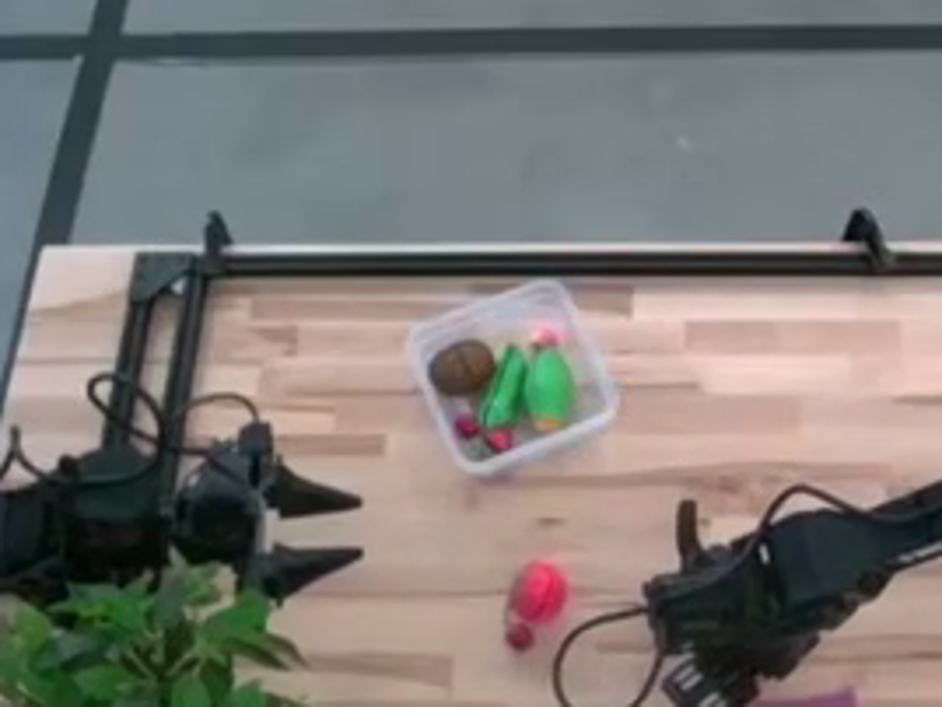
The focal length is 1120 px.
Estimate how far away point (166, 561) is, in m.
0.881
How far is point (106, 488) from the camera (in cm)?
80.3
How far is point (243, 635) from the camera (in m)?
0.860
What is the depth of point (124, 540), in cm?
83.0
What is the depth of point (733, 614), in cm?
82.8
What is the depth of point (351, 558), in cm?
91.6
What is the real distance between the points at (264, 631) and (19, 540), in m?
0.197
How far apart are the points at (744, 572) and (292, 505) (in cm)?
38.7
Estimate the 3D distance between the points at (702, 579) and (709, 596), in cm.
2.2
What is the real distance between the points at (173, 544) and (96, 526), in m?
0.080
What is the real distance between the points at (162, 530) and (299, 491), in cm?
11.2
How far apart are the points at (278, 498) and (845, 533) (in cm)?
47.2
